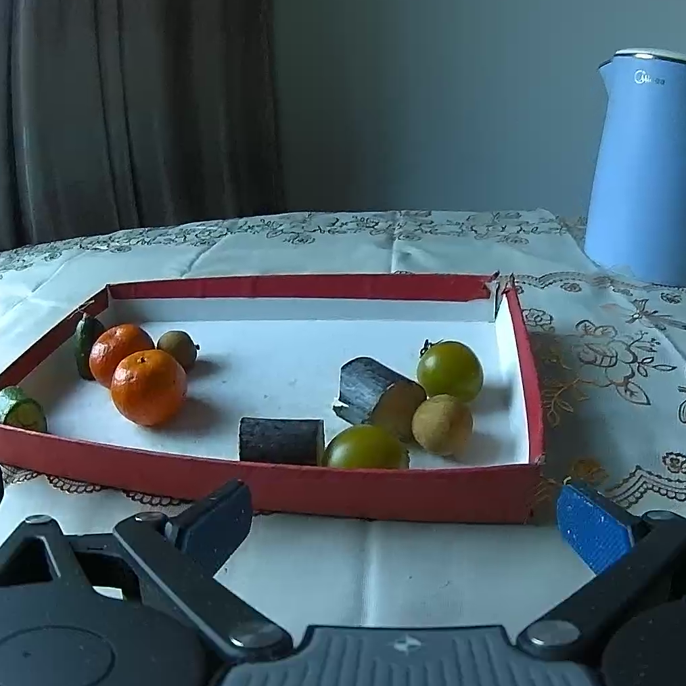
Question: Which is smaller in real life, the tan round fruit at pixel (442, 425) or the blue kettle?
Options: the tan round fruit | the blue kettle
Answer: the tan round fruit

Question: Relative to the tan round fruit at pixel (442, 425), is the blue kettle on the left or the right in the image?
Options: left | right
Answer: right

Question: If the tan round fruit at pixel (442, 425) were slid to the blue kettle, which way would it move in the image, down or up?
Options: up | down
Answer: up

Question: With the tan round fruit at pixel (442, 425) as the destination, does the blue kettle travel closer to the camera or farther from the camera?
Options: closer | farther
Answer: closer

